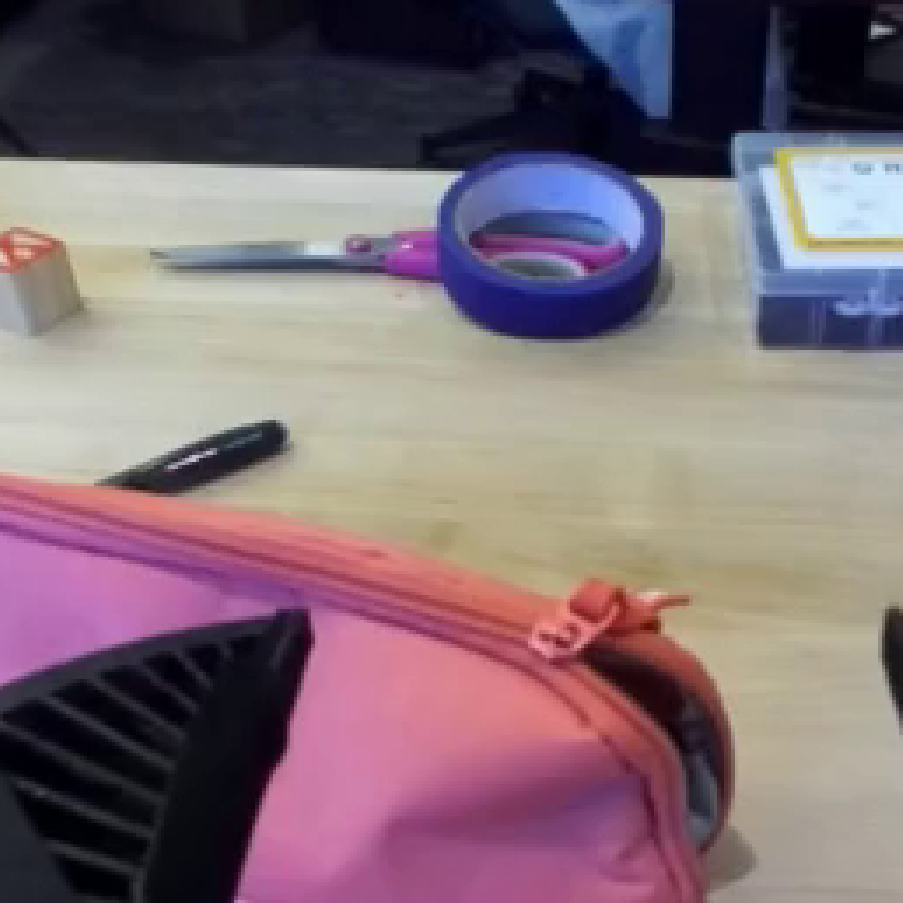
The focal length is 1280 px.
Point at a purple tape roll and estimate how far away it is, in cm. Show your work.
Position in the image: (526, 306)
Edges: (439, 246), (659, 246)
Apparent span = 659 − 439 = 220 px
Real span ≈ 9.0 cm
Depth = focal length × real span ÷ apparent span = 1280 × 9.0 ÷ 220 = 52.4 cm
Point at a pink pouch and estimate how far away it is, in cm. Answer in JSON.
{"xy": [505, 778], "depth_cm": 27.2}
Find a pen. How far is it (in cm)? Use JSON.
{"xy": [194, 467], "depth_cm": 45.0}
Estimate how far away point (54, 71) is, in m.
2.910
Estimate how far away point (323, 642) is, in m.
0.288
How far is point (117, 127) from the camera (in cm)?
268.8
